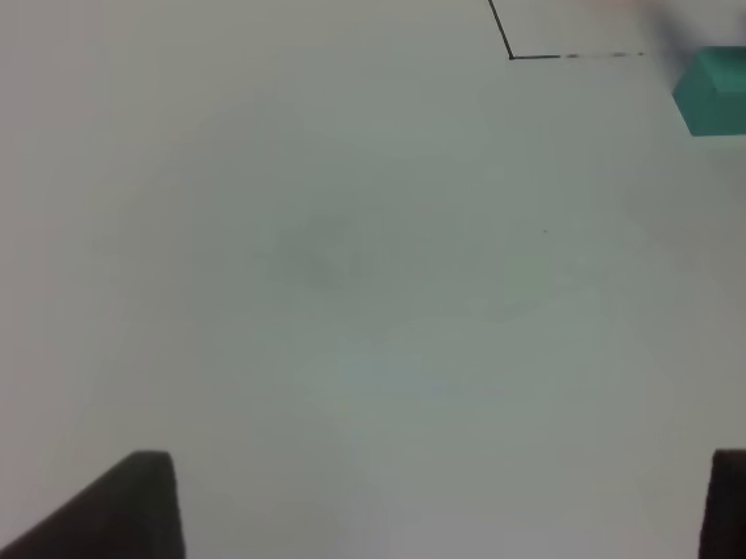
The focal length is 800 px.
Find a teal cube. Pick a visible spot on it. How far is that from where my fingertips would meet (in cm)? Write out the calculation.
Where the fingertips would meet: pixel (450, 476), depth ≈ 12.4 cm
Teal cube: pixel (724, 92), depth ≈ 44.0 cm
Ahead = object depth - fingertip depth = 44.0 - 12.4 = 31.6 cm
Right of the fingertips ≈ 15.8 cm
Down from the fingertips ≈ -13.4 cm
Total distance = √(ahead² + right² + down²) = √(31.6² + 15.8² + (-13.4)²) = 37.8 cm
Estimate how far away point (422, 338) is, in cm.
36.9
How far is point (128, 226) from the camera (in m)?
0.38
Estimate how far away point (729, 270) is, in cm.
41.8
